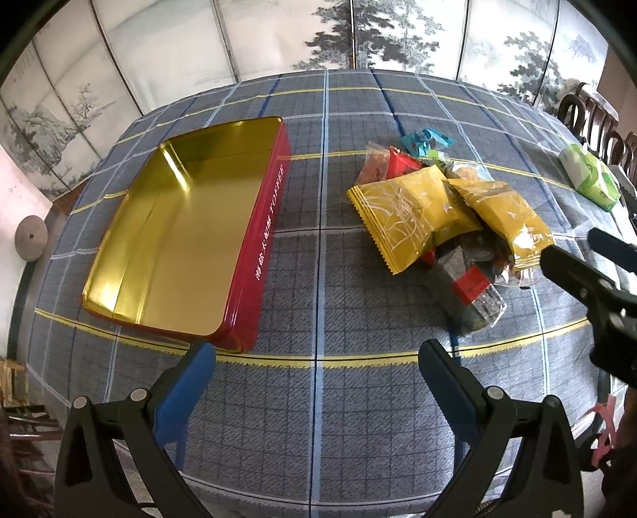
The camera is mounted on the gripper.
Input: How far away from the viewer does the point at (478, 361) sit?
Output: It's roughly 147mm from the lens.
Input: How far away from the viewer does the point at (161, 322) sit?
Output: It's roughly 186mm from the lens.
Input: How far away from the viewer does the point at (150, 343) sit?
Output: It's roughly 177mm from the lens.
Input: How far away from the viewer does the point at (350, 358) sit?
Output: It's roughly 162mm from the lens.
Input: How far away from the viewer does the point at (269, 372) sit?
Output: It's roughly 162mm from the lens.
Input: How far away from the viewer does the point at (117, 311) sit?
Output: It's roughly 192mm from the lens.
